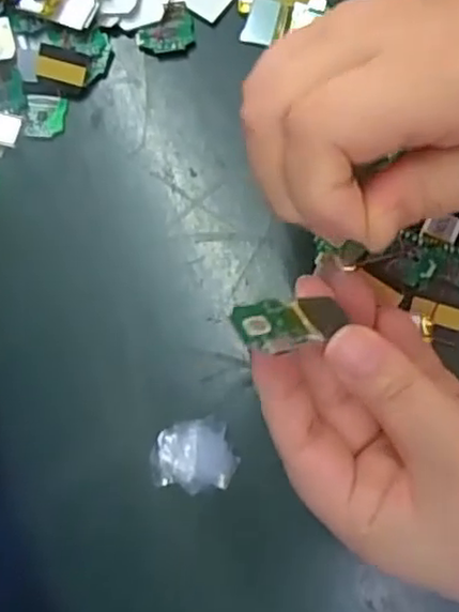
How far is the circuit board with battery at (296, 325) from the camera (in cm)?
22.2
